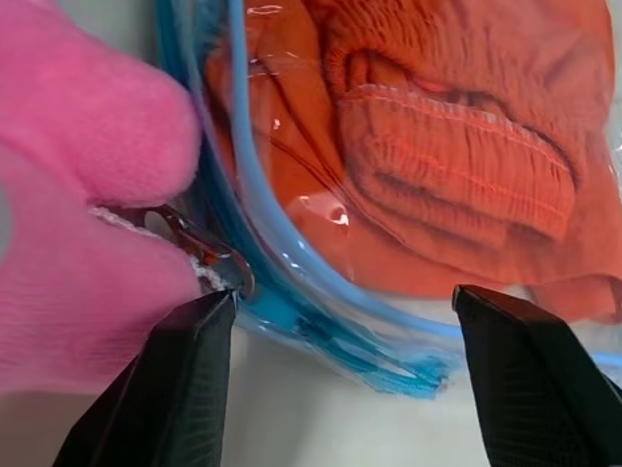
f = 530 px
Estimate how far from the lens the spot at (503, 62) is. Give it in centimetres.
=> Around 16.2 centimetres.
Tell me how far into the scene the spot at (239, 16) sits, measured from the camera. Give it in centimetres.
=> Around 12.8 centimetres.
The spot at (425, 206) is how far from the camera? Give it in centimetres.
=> Around 14.3 centimetres.
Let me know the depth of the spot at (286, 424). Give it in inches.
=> Around 5.6 inches.
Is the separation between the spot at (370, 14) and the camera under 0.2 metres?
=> Yes.
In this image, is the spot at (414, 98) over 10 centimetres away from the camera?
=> Yes.
